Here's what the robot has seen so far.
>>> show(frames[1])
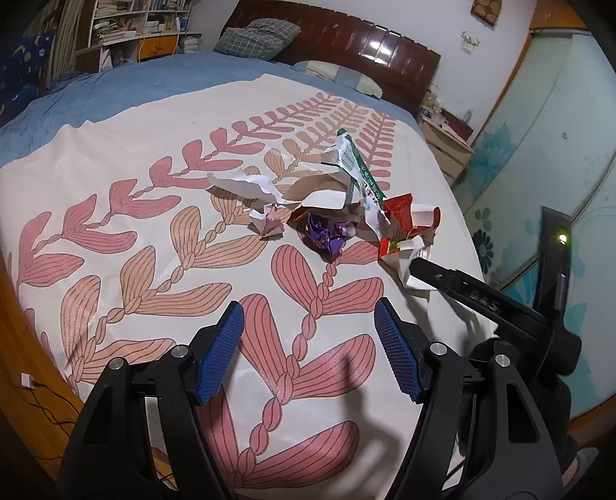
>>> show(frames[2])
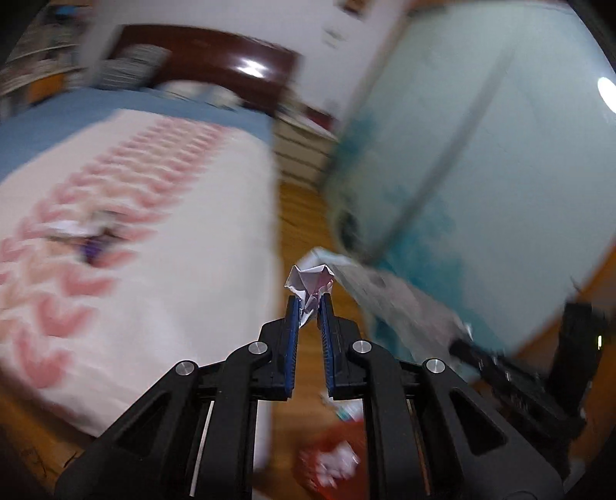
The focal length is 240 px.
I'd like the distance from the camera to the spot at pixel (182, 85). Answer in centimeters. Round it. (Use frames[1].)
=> Approx. 59 centimetres.
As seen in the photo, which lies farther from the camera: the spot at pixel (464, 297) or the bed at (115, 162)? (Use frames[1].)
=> The bed at (115, 162).
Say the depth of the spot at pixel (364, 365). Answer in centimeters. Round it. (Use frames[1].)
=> Approx. 15 centimetres.
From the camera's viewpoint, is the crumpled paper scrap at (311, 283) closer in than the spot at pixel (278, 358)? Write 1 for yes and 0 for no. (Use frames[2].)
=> 0
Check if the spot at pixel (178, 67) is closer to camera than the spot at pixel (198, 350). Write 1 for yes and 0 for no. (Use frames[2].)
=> 0
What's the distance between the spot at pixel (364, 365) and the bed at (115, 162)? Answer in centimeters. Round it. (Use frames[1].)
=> Approx. 40 centimetres.
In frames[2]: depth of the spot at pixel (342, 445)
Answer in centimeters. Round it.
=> Approx. 57 centimetres.
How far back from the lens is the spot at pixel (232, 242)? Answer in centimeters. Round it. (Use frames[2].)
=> Approx. 44 centimetres.
